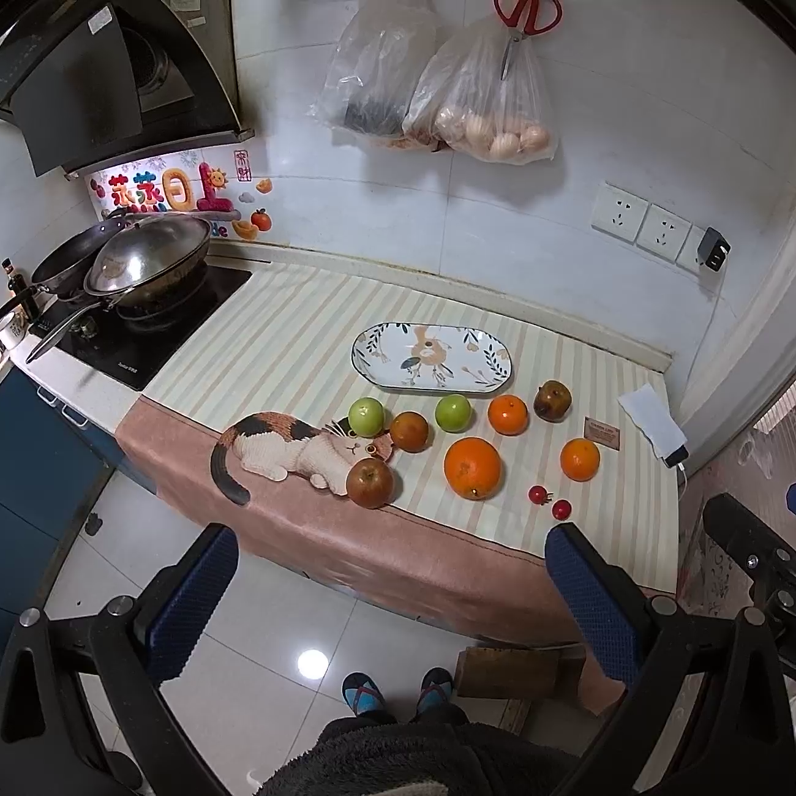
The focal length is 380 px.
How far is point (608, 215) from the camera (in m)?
0.501
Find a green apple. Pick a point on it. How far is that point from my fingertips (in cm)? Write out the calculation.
Where the fingertips would meet: at (388, 513), depth ≈ 13.1 cm
Green apple: at (368, 410), depth ≈ 53.2 cm
Forward = object depth - fingertip depth = 53.2 - 13.1 = 40.1 cm
Right of the fingertips ≈ -3.0 cm
Down from the fingertips ≈ -4.1 cm
Straight-line distance = √(forward² + right² + down²) = √(40.1² + (-3.0)² + (-4.1)²) = 40.4 cm
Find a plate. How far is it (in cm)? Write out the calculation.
Location: (392, 355)
Opposite edges: (351, 352), (511, 363)
Span in the image = √((511 - 351)² + (363 - 352)²) = 160 px
True span ≈ 28.1 cm
Distance from the camera = focal length · true span / span in the image = 380 · 28.1 / 160 = 66.7 cm
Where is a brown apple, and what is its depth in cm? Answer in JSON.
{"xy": [551, 401], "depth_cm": 55.4}
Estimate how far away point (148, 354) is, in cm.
66.7
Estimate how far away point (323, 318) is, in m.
0.729
